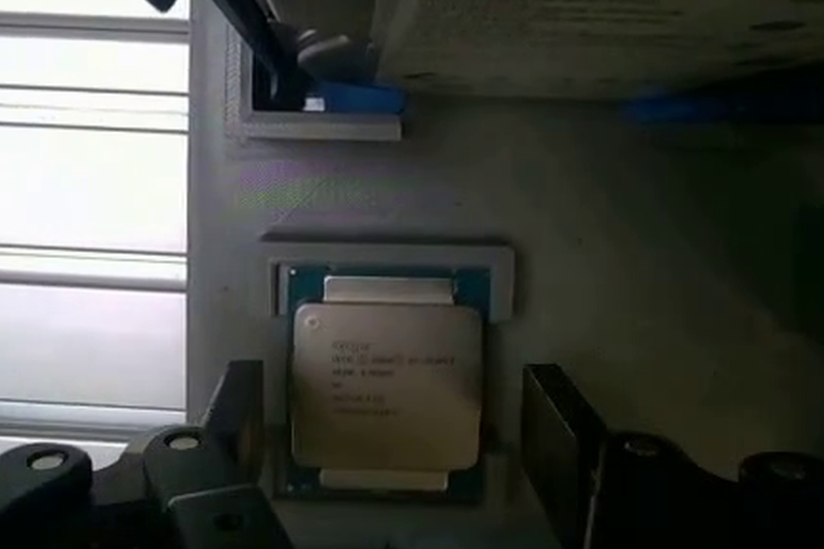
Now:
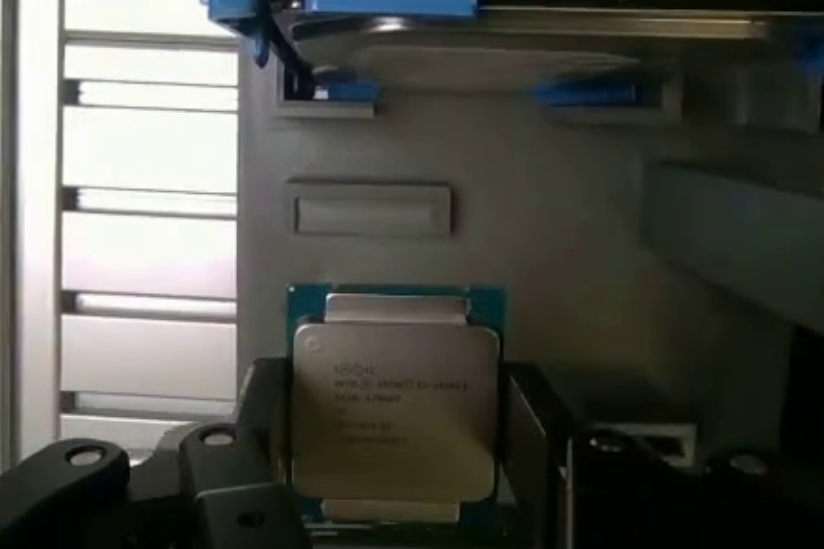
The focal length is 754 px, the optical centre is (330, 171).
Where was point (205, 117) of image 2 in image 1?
[141, 137]
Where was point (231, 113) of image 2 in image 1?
[179, 133]
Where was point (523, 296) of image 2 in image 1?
[617, 406]
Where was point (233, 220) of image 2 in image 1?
[183, 291]
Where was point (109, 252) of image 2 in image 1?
[0, 338]
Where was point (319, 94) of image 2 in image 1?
[312, 103]
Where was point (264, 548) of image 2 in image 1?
on the gripper
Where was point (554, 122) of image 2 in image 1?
[662, 146]
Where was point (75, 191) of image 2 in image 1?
out of view
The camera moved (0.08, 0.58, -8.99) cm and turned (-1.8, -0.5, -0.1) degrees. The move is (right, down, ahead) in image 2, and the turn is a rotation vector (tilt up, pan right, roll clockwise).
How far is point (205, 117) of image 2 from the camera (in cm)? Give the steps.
Same point in image 1: (141, 137)
Lens distortion: small
Without the rotation = (141, 137) rotated by (1.8, 0.5, 0.1) degrees = (148, 113)
Disparity in x = 148 − 205 = -57 px
Pixels from centre = 148 − 330 = -182 px
Depth = (focal length × move right − pixels from centre × move ahead) / disparity = (754 × 0.08 − (-182) × (-8.99)) / (-57) = (60.32 − 1636.18) / (-57) = -1575.86 / (-57) = 27.6 cm
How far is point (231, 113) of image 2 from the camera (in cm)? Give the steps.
Same point in image 1: (179, 133)
Lens distortion: small
Without the rotation = (179, 133) rotated by (1.8, 0.5, 0.1) degrees = (186, 109)
Disparity in x = 186 − 231 = -45 px
Pixels from centre = 186 − 330 = -144 px
Depth = (focal length × move right − pixels from centre × move ahead) / disparity = (754 × 0.08 − (-144) × (-8.99)) / (-45) = (60.32 − 1294.56) / (-45) = -1234.24 / (-45) = 27.4 cm
